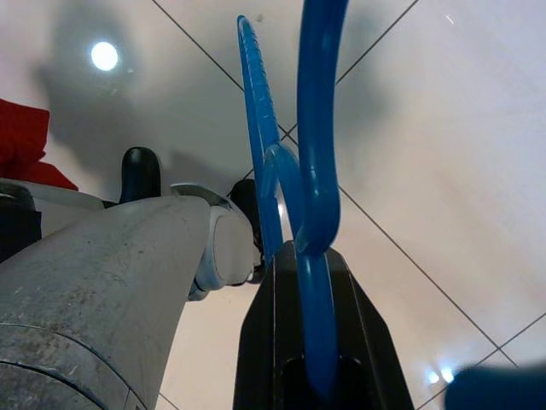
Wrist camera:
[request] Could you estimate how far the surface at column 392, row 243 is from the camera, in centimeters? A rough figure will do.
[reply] 63 centimeters.
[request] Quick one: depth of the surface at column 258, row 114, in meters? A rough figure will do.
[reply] 0.14 meters.
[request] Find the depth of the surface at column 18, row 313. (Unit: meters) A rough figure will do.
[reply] 0.11 meters.
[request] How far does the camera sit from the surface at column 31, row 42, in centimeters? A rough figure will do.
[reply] 60 centimeters.
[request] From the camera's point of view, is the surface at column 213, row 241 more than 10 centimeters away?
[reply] Yes.
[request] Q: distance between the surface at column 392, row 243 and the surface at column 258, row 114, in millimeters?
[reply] 553 millimeters.
